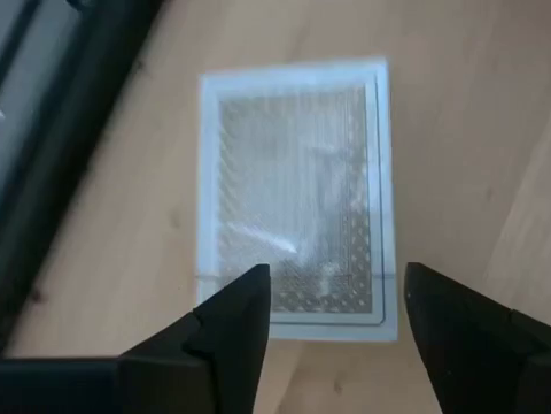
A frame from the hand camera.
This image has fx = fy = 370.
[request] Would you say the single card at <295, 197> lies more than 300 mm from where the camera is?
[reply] no
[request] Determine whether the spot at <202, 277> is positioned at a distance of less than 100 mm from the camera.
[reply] no
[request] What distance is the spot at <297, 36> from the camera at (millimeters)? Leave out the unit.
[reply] 146
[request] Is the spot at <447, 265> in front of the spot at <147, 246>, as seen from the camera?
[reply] yes
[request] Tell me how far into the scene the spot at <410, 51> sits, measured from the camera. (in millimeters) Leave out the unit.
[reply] 135
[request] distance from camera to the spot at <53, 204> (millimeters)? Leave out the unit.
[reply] 152
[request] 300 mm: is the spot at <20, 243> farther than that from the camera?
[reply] no
